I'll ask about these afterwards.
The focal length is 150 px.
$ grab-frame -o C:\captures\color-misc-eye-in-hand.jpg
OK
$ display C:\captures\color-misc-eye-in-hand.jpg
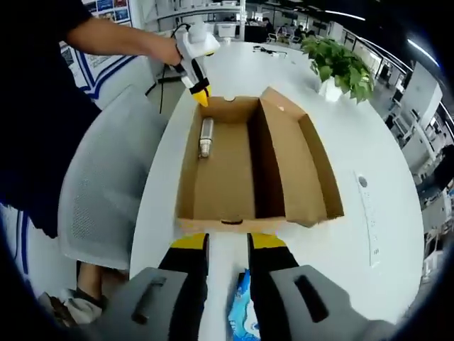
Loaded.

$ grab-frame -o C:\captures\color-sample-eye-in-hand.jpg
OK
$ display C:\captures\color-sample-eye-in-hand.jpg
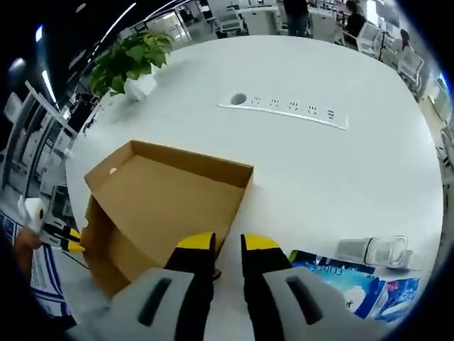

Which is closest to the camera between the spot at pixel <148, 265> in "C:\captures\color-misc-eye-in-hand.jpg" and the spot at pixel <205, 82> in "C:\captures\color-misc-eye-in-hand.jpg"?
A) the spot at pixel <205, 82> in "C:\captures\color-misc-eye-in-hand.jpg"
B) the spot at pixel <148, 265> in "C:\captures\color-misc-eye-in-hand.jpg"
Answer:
B)
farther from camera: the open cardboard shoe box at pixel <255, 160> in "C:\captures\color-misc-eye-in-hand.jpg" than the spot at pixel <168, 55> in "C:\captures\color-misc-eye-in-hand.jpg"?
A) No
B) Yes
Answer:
B)
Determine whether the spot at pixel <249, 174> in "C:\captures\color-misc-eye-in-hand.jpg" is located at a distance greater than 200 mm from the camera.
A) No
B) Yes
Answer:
B)
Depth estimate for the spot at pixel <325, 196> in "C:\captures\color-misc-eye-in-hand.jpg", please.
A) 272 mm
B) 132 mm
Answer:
A)
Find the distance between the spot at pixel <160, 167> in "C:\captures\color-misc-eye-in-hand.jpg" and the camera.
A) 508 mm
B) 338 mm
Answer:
B)
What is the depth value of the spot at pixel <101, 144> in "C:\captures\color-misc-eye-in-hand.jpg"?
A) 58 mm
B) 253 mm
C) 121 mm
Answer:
B)
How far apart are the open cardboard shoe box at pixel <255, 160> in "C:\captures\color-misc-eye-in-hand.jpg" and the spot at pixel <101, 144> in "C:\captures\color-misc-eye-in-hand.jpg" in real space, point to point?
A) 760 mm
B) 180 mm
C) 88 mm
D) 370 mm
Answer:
D)
